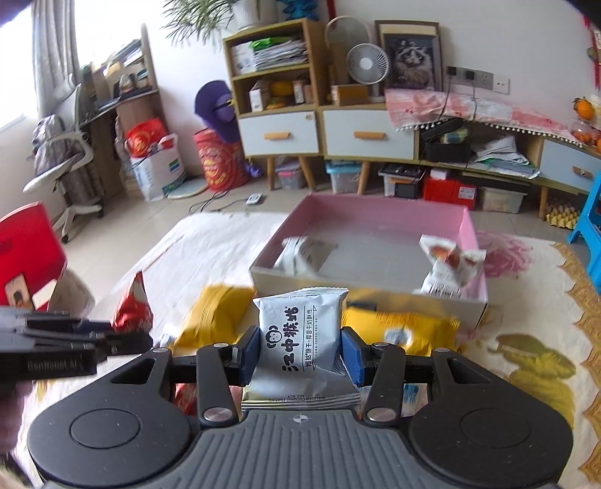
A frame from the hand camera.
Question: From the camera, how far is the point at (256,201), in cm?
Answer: I'd estimate 127.0 centimetres.

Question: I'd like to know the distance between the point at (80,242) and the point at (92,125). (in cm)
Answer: The distance is about 98.1 centimetres.

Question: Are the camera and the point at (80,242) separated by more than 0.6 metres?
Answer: yes

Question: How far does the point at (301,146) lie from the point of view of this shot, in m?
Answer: Around 1.117 metres.

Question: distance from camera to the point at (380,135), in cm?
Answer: Somewhere near 96.8 centimetres.

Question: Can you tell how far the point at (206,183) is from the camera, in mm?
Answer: The depth is 1587 millimetres.

